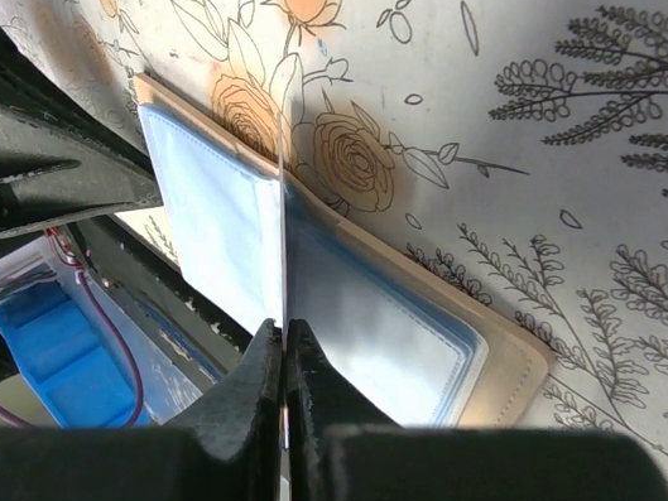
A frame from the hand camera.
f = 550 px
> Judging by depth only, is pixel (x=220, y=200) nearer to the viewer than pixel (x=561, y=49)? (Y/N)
N.
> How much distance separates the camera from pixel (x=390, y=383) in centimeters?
Approx. 15.5 centimeters.
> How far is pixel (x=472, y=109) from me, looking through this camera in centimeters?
Approx. 9.9 centimeters.
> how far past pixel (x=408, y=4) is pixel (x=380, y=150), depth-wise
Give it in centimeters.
Approx. 2.6 centimeters.
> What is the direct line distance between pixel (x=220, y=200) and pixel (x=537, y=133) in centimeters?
Approx. 11.1 centimeters.
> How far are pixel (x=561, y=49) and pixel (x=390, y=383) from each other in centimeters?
Approx. 10.0 centimeters.
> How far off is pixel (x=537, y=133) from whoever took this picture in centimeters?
Approx. 9.2 centimeters.
